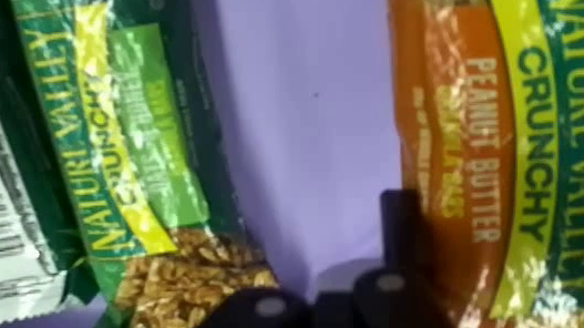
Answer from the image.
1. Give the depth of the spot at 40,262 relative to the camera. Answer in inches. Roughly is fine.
approx. 9 inches
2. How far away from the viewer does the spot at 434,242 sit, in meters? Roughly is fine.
approx. 0.15 meters
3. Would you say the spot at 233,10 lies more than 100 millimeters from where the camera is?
yes
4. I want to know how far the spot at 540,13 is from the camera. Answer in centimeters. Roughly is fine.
approx. 14 centimeters
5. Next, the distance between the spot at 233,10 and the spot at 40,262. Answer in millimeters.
approx. 85 millimeters
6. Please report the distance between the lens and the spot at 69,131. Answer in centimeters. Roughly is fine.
approx. 21 centimeters
